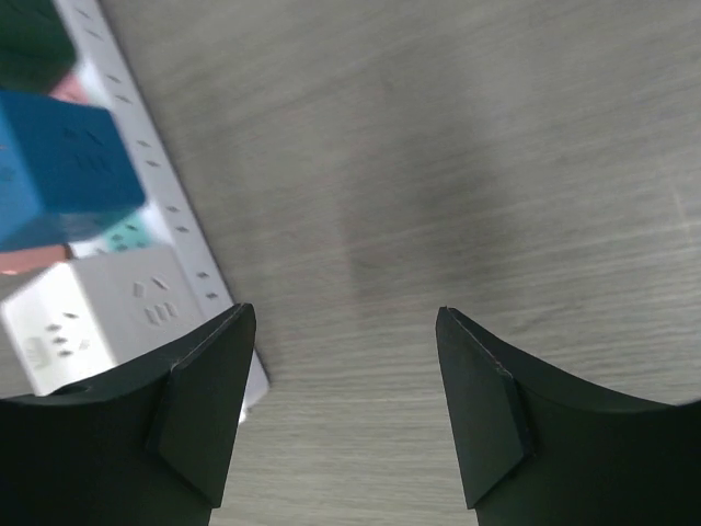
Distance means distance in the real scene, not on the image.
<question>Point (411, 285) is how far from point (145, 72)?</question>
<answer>203 millimeters.</answer>
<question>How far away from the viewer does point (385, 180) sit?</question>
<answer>210 millimeters.</answer>
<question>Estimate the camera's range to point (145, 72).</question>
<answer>256 millimeters.</answer>
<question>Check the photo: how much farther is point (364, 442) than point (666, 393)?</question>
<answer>63 millimeters.</answer>
